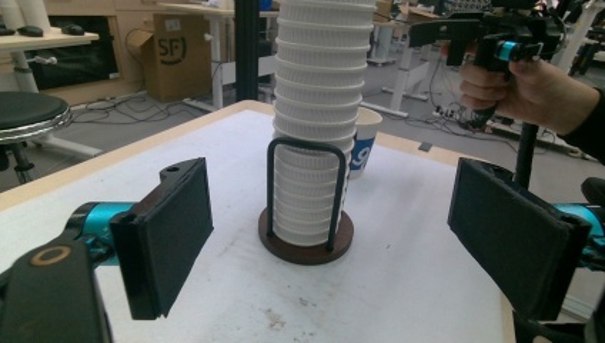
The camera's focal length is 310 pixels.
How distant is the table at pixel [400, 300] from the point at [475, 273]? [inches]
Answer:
4.0
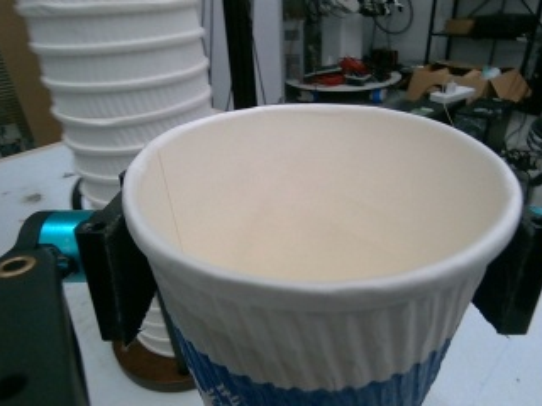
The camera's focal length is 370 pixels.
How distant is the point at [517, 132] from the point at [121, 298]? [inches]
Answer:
97.6
